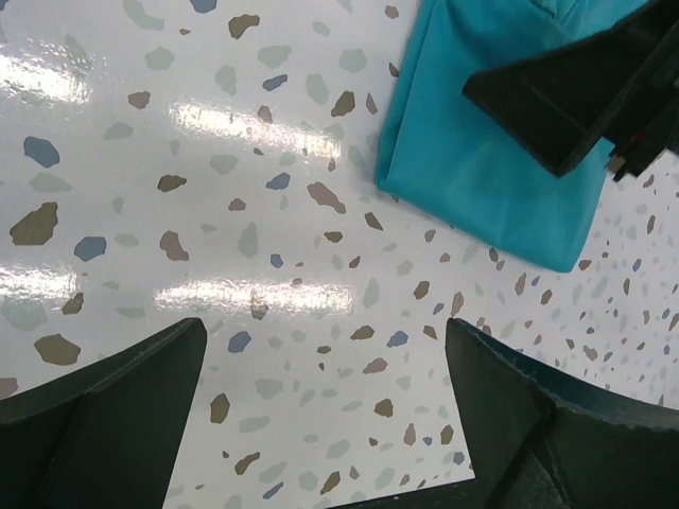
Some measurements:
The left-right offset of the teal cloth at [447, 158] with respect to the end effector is 7.7 centimetres right.
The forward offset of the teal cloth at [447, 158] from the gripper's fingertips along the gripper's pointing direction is 15.3 centimetres.
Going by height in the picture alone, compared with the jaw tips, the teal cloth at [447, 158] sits higher.
